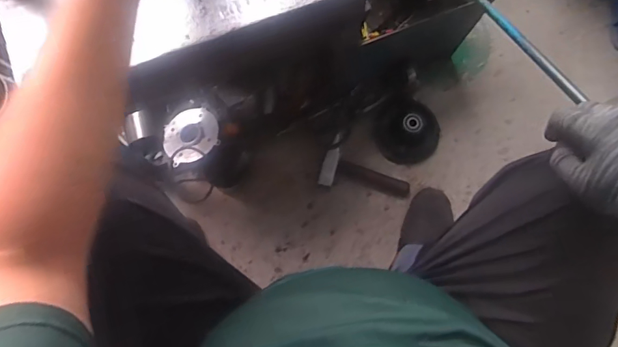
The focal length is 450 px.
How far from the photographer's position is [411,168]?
1010mm

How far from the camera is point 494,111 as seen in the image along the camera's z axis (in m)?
1.049

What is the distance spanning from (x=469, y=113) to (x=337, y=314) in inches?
29.89

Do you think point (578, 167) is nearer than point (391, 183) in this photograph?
Yes

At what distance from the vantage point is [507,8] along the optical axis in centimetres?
117.7

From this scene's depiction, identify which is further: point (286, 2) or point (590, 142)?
point (286, 2)

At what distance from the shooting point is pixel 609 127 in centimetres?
36.6

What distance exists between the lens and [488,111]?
1046 millimetres

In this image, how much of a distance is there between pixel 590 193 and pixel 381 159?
635 mm

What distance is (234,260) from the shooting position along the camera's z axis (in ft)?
3.131

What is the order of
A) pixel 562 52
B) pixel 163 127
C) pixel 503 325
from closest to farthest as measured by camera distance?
pixel 503 325
pixel 163 127
pixel 562 52

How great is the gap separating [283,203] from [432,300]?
21.30 inches

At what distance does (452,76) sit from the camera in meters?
1.049

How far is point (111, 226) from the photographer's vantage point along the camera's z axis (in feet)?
1.547

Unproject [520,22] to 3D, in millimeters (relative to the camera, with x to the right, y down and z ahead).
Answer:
(566, -406, 1177)

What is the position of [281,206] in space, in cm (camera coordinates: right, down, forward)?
(-5.8, 6.8, 96.4)

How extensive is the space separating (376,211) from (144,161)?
0.498 m

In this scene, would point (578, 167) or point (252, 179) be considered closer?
point (578, 167)

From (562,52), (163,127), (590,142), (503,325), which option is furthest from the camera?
(562,52)

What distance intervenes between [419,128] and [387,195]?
16.0 centimetres

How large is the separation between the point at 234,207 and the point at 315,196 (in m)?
0.173

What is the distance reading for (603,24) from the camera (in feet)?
3.658

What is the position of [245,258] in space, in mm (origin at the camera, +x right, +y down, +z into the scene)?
(-134, 175, 958)
